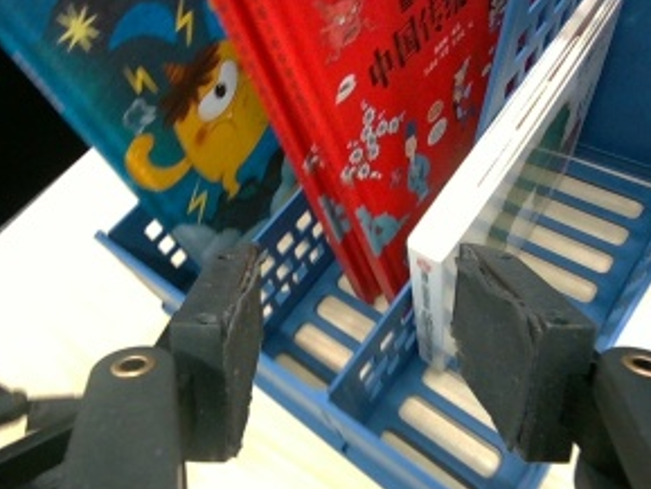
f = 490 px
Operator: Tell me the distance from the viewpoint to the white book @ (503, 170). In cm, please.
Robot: Approx. 20.2 cm
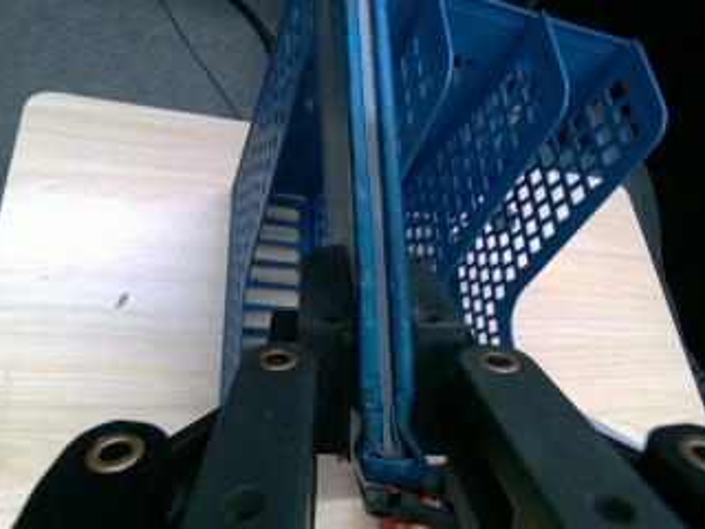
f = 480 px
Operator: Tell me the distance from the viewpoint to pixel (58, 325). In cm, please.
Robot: Approx. 38.8 cm
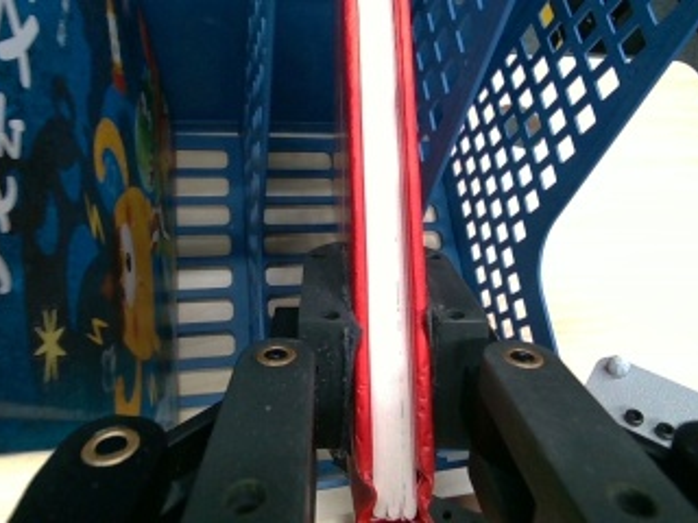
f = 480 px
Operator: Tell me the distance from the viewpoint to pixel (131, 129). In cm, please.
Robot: Approx. 21.6 cm
